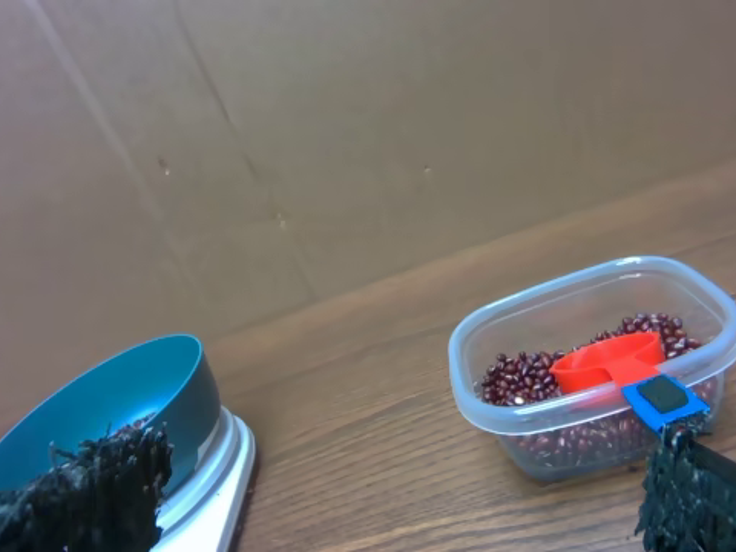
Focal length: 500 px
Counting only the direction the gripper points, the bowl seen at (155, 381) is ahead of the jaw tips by 28.8 centimetres.
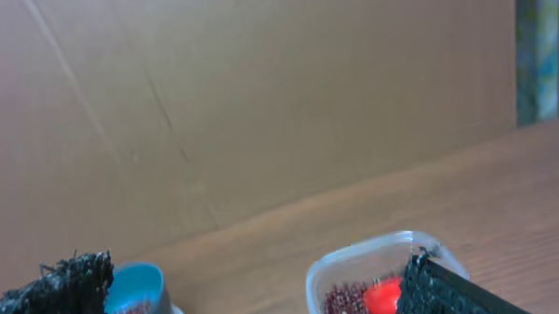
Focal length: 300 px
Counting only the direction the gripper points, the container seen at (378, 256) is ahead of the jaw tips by 21.4 centimetres.
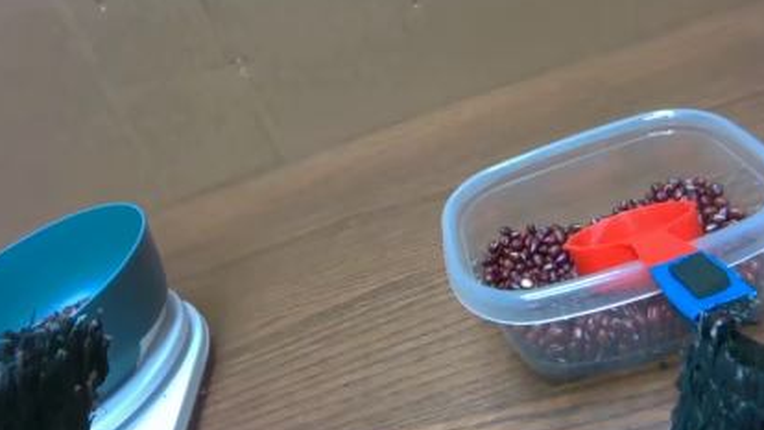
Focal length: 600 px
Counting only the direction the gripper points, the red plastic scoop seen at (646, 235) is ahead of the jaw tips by 14.7 centimetres.
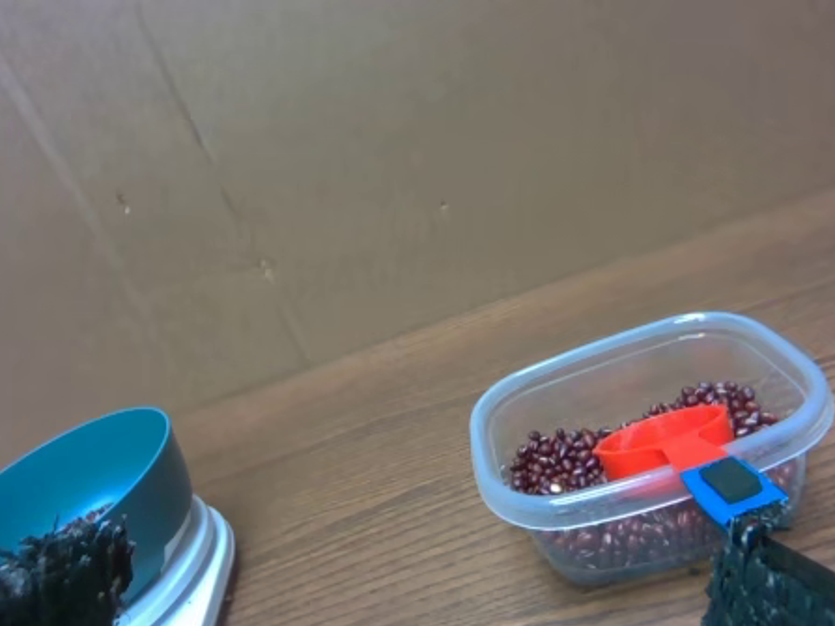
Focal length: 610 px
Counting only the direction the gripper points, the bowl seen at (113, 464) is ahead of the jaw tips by 28.8 centimetres.
